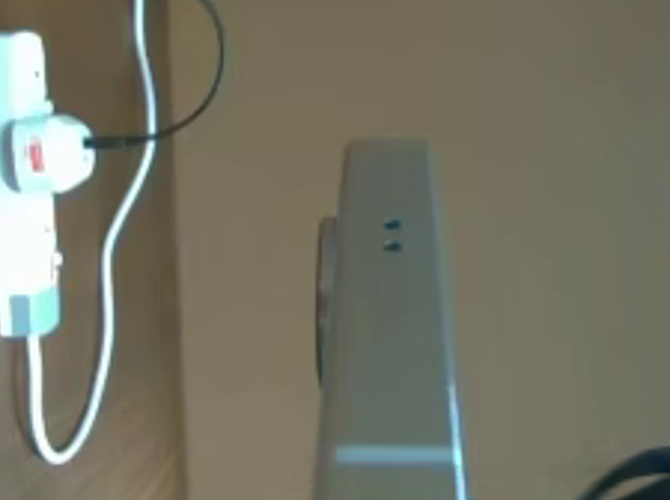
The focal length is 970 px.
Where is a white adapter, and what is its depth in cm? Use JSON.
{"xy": [37, 153], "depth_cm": 61.5}
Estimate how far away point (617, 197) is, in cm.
101.5
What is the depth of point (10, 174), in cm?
62.4
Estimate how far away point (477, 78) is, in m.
1.006
